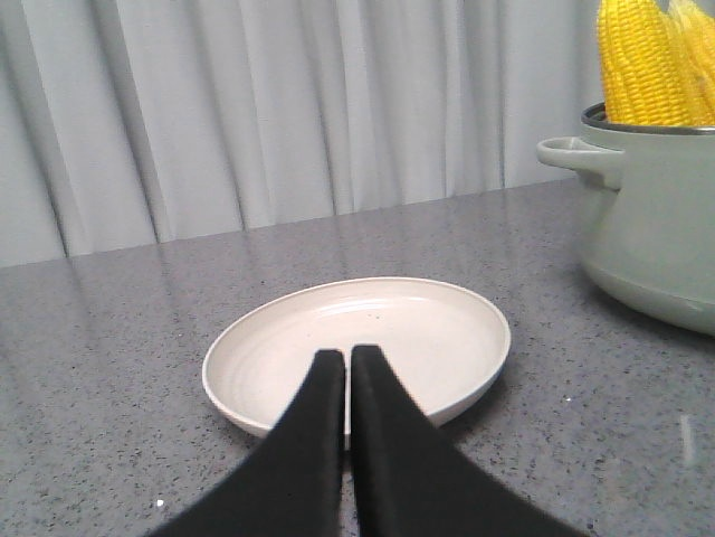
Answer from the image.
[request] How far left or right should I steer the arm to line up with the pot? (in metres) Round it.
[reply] right by 0.19m
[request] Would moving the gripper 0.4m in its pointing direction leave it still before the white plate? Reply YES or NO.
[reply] NO
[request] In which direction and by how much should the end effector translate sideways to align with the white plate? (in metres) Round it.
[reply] right by 0.07m
